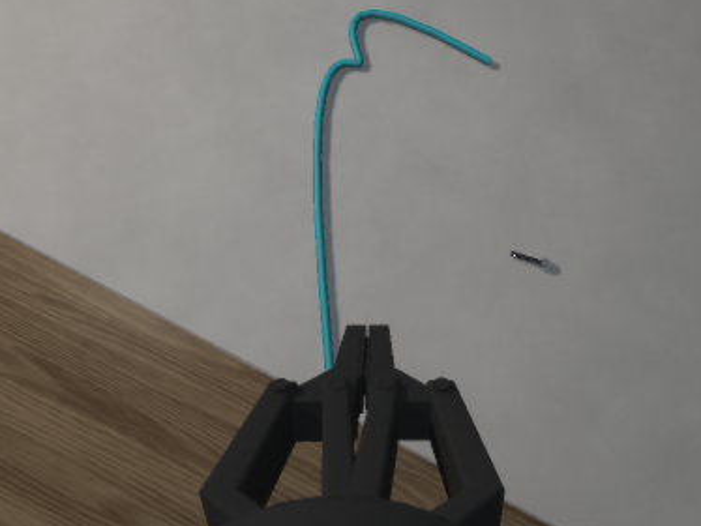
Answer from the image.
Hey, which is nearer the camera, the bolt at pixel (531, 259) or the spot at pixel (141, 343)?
The bolt at pixel (531, 259) is closest.
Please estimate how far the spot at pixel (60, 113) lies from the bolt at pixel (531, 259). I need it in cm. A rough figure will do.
Straight line: 32 cm.
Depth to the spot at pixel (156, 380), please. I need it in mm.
About 951 mm.
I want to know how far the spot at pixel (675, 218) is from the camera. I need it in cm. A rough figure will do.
33 cm from the camera.
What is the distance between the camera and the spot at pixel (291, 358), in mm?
Maybe 325 mm.
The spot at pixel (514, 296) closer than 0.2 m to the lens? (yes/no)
No.
